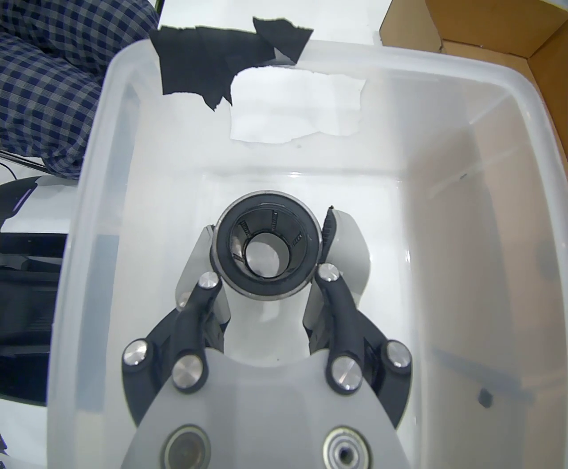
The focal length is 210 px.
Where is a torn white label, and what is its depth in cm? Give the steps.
Location: (278, 105)
Endpoints: (233, 102), (359, 110)
Span in the image = sqrt((359 - 233)^2 + (110 - 102)^2) = 126 px
Physical span ≈ 7.0 cm
Distance from the camera = focal length * physical span / span in the image = 210 * 7.0 / 126 = 11.7 cm
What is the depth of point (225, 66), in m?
0.093
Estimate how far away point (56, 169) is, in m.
0.361
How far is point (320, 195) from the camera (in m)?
0.177
